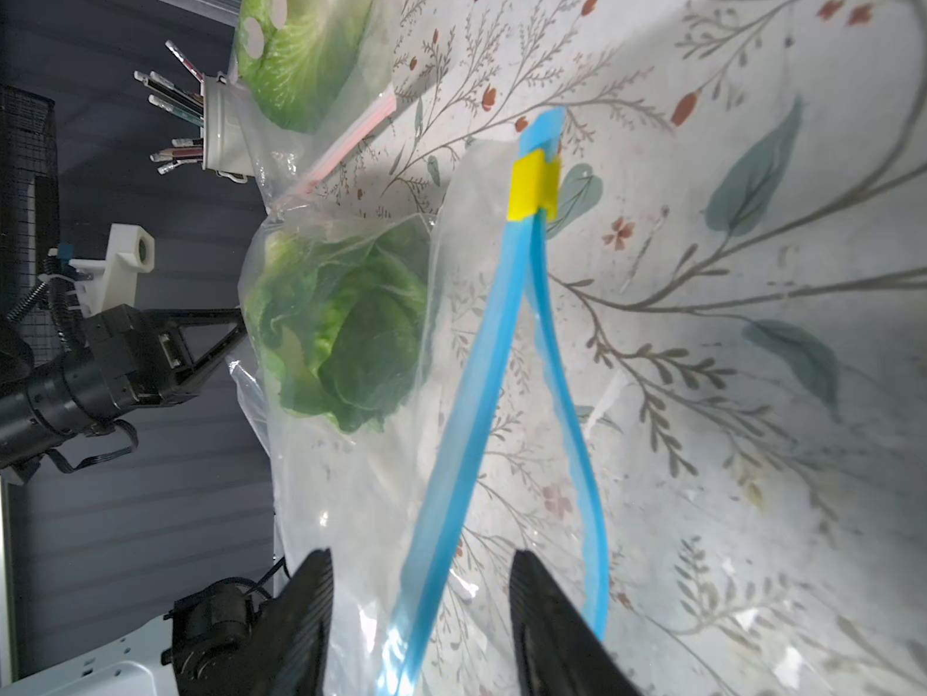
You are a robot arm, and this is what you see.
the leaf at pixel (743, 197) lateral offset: right 86 mm
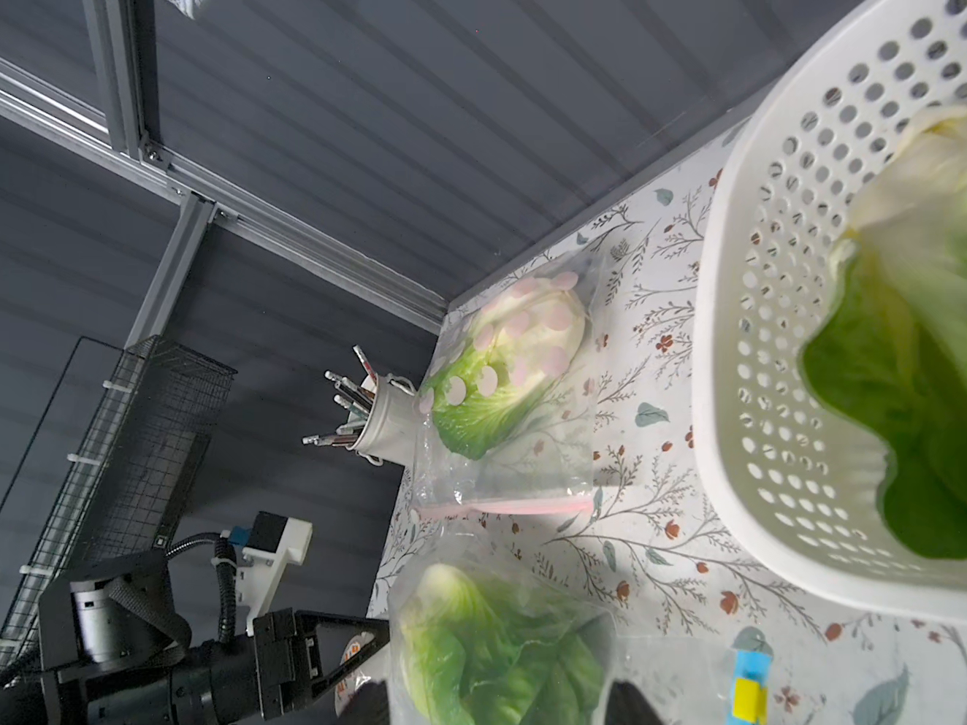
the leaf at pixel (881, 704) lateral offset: right 158 mm
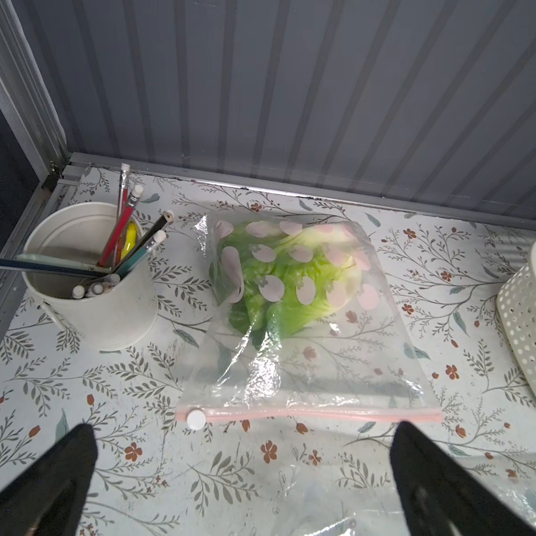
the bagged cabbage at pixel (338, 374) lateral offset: right 109 mm
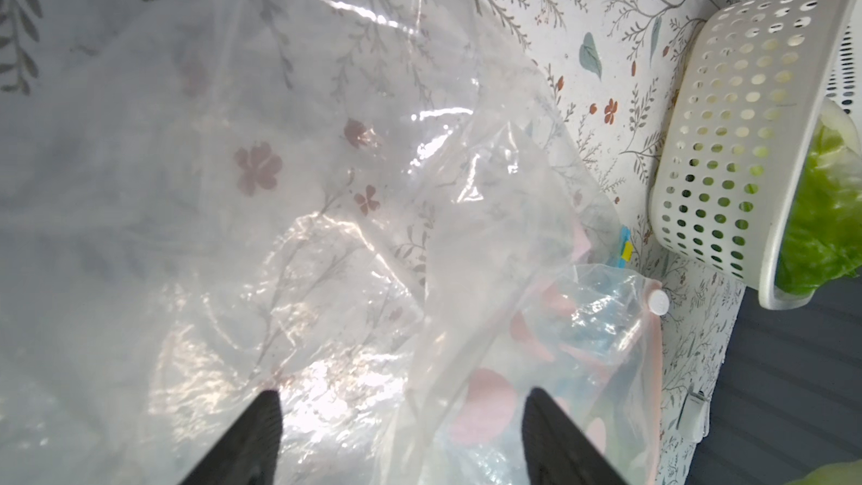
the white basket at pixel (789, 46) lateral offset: right 253 mm
